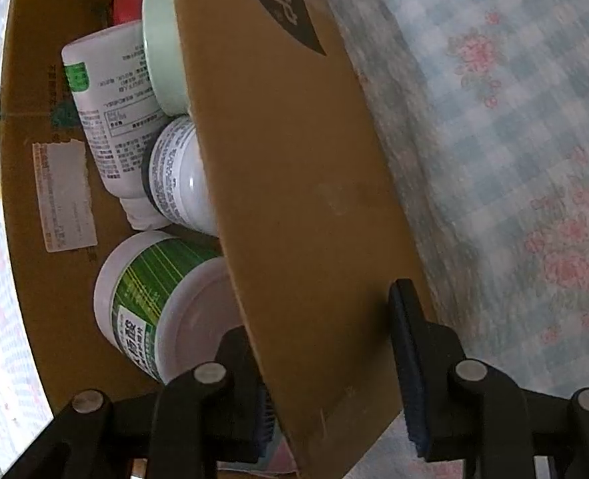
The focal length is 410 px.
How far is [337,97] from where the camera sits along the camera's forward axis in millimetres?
151

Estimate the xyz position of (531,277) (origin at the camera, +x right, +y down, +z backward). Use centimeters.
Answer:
(9.3, 1.7, -14.3)

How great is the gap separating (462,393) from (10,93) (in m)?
0.240

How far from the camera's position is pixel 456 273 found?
0.159m

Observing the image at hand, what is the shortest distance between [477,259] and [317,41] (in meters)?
0.110

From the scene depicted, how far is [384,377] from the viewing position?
119mm

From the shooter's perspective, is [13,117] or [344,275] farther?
[13,117]

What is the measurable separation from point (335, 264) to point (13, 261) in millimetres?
176

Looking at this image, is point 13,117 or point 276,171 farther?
point 13,117

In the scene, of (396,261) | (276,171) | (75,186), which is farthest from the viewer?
(75,186)

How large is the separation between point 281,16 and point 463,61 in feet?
0.260

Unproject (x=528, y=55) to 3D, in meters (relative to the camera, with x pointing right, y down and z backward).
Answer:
(0.096, -0.074, -0.136)

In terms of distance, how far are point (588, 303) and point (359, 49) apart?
0.489ft

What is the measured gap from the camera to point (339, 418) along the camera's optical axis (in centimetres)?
9.9

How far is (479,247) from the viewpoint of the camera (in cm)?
15.3

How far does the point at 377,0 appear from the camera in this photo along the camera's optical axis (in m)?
0.165

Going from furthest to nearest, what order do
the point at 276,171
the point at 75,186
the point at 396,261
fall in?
1. the point at 75,186
2. the point at 396,261
3. the point at 276,171

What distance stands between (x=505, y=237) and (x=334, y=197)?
0.075 m

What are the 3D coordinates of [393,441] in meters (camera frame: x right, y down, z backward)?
(0.045, 0.097, -0.174)

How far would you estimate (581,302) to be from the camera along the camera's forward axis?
13.1 centimetres

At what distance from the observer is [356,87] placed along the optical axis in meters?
0.169

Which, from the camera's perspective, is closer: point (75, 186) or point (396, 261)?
point (396, 261)

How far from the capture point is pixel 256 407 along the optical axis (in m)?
0.083
